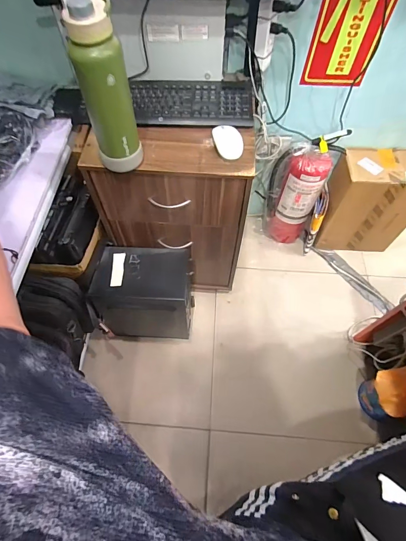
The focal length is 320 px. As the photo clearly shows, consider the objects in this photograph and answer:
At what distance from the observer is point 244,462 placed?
99.6 cm

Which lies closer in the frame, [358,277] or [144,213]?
[144,213]

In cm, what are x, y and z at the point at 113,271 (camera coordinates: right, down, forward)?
(-26.2, 0.4, 90.6)

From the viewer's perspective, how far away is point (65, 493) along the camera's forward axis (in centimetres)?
17.6

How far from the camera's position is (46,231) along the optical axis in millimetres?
806

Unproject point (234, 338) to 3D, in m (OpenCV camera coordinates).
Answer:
(0.114, 0.249, 1.160)

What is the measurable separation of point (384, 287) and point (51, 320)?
1181 mm

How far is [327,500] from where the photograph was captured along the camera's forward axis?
1.518ft

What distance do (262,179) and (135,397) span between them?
925 mm

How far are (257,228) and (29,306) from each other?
930mm

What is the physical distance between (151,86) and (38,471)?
884 mm

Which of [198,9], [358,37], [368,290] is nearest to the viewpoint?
[198,9]

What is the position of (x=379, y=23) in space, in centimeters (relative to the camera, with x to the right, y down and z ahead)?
(43.9, -61.4, 79.8)

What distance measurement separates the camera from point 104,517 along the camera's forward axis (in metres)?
0.180

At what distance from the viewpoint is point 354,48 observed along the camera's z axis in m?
0.848

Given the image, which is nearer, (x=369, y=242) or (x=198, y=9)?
(x=198, y=9)

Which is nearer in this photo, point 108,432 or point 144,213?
point 108,432

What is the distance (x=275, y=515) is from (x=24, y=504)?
1.466 feet

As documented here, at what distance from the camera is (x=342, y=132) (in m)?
0.989

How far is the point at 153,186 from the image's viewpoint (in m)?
0.772

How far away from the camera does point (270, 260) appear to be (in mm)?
1384

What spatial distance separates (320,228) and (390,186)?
0.922ft

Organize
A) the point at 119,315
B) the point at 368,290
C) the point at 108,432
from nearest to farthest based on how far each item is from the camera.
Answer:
the point at 108,432
the point at 119,315
the point at 368,290
